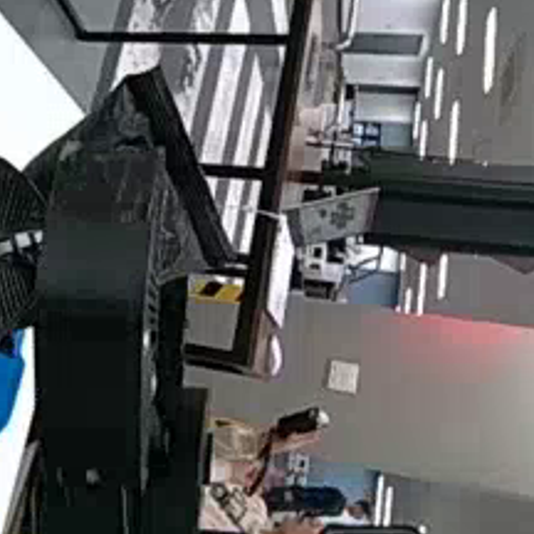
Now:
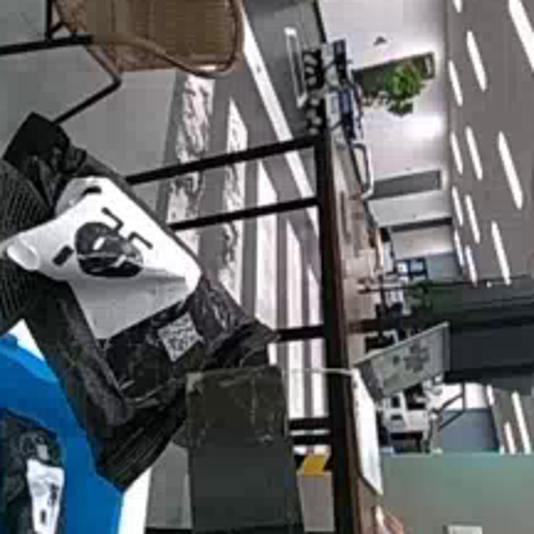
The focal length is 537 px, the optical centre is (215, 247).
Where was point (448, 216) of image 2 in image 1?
[417, 86]
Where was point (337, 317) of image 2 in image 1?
[278, 163]
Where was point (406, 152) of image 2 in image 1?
[395, 7]
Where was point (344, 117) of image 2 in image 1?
out of view
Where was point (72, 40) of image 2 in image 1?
out of view
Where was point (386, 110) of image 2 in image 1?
out of view
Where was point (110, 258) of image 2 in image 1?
moved
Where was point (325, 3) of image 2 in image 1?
out of view
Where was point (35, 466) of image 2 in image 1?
out of view
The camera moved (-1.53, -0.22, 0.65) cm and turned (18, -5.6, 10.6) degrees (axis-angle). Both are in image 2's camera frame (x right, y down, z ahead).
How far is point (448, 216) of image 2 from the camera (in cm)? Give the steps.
Match in image 1: (417, 86)
Lens distortion: small
With the camera's turn undone = (417, 86) rotated by (-18, 5.6, -10.6) degrees = (449, 217)
Shift in x = 449 - 448 = 1 px, too small to triangulate
Depth ~ 922.0 cm
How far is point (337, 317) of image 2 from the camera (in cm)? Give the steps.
Match in image 1: (278, 163)
Lens distortion: small
With the camera's turn undone = (278, 163) rotated by (-18, 5.6, -10.6) degrees = (331, 317)
Shift in x = 331 - 337 = -6 px, too small to triangulate
Depth ~ 133.3 cm
